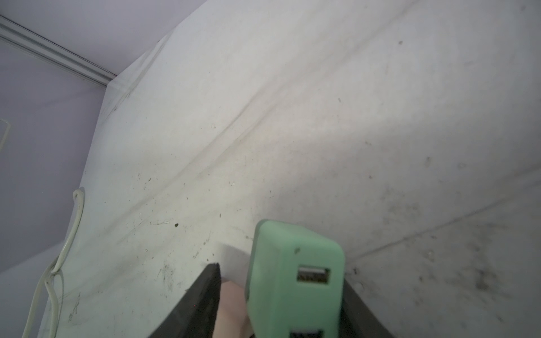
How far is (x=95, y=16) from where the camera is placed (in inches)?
13.39

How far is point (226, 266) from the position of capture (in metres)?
0.14

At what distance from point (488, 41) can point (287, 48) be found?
4.43 inches

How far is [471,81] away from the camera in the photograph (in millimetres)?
84

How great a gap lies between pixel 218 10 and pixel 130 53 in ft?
1.02

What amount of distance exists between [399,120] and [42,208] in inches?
25.40

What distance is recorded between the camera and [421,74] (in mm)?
96

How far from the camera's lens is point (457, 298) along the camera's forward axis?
7.3 centimetres

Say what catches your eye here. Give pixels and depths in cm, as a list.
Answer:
- mint-green plug (292,278): 6.3 cm

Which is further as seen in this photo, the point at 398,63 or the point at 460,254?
the point at 398,63

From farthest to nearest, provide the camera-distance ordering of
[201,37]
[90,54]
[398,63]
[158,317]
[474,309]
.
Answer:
1. [90,54]
2. [201,37]
3. [158,317]
4. [398,63]
5. [474,309]

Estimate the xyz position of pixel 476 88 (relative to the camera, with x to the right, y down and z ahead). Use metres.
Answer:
(0.091, -0.030, 0.083)

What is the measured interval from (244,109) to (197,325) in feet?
0.45

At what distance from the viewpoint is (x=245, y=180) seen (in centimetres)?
14.6

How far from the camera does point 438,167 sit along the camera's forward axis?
85 mm

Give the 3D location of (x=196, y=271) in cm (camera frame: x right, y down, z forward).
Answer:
(-5.8, 8.3, 15.6)

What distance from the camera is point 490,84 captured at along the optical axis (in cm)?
8.1

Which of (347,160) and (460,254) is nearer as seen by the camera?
(460,254)
